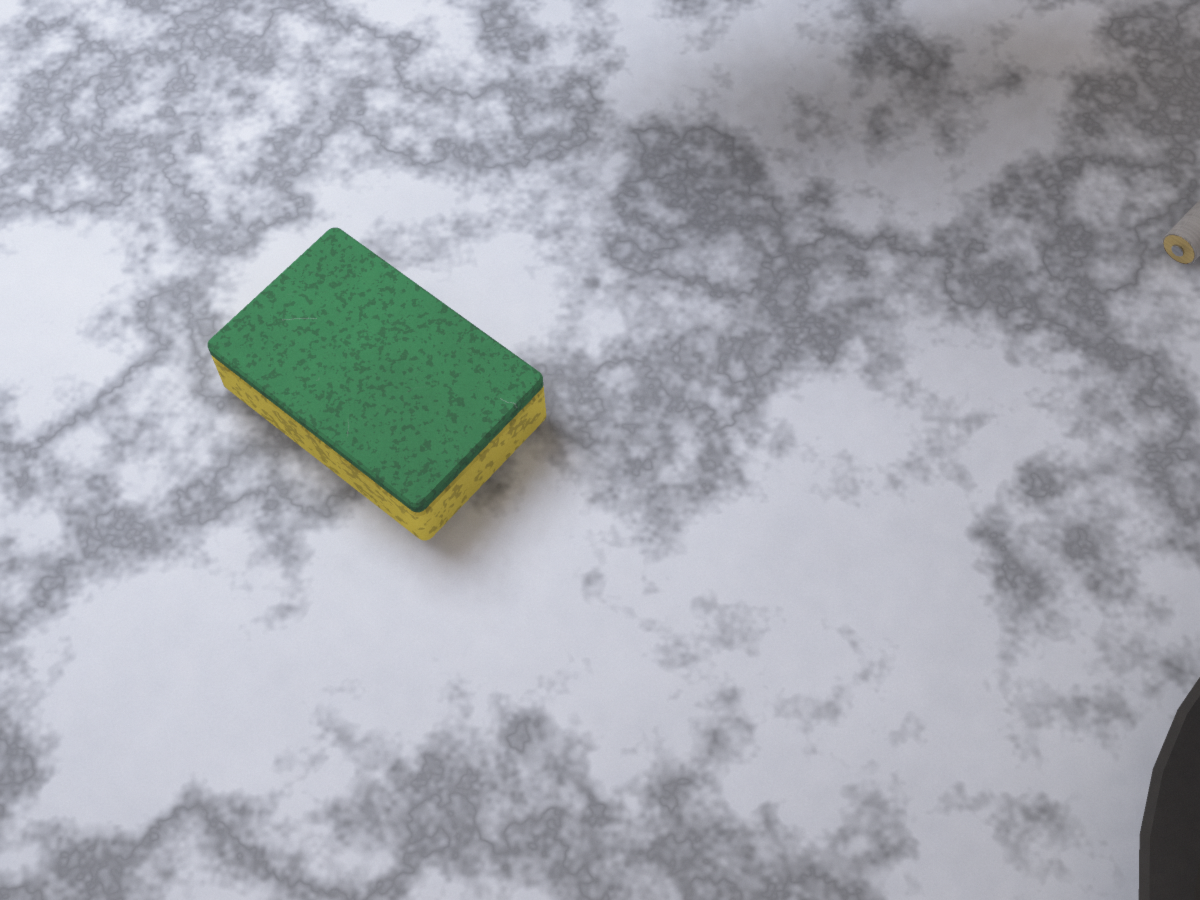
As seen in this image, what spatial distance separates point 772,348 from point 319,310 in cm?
16.3

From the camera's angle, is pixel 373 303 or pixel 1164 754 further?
pixel 373 303

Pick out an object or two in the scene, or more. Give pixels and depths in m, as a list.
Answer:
- sponge [380, 381]: 0.598 m

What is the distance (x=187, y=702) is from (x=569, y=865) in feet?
0.453

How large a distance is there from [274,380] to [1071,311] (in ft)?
0.949

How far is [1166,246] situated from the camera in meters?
0.647

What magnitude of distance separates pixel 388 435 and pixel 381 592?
54 mm

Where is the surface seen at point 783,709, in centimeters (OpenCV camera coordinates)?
(6.0, 8.5, 57.1)

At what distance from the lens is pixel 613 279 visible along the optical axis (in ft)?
2.135

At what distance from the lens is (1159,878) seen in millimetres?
507

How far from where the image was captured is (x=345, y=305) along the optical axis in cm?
61.3

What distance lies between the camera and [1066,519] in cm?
60.1

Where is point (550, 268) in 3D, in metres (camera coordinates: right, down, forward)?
(-0.019, -0.068, 0.654)

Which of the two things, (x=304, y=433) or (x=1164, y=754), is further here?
(x=304, y=433)

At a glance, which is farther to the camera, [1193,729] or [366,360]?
[366,360]

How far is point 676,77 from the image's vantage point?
0.695 m

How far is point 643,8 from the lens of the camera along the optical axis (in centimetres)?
71.2

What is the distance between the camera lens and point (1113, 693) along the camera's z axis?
571mm
